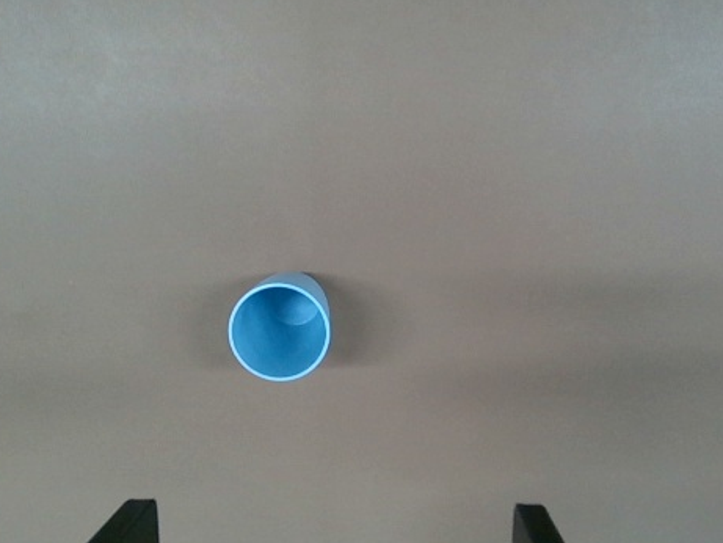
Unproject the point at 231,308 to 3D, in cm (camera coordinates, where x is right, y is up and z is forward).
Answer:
(-12.2, -3.5, 57.2)

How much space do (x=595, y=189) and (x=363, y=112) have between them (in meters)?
0.220

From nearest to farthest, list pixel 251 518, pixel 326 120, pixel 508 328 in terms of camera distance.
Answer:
pixel 326 120, pixel 508 328, pixel 251 518

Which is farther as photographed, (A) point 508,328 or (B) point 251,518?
(B) point 251,518

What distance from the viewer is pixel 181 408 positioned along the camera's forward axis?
59.3cm

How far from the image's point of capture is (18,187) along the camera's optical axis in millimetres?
551

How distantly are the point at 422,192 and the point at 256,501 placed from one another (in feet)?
1.151

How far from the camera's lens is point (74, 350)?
1.905 ft

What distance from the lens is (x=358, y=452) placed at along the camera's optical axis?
23.63 inches

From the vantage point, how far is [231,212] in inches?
21.86

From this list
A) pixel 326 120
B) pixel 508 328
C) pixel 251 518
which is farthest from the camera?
pixel 251 518

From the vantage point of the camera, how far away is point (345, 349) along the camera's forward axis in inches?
22.84

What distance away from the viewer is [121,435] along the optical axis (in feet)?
1.959

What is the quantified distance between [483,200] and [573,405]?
22.3cm

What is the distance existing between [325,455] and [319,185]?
265mm

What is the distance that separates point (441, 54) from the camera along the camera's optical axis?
0.525 metres

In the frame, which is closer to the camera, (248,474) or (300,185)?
(300,185)

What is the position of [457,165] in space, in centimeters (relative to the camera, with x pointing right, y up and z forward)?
(8.6, 9.4, 54.4)

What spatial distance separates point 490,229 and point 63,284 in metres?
0.397

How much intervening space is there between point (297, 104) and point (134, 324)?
254 mm

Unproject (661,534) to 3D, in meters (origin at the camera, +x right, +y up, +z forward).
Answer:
(0.314, -0.276, 0.611)

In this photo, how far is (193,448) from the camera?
600 mm

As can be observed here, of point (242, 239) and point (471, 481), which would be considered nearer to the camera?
point (242, 239)
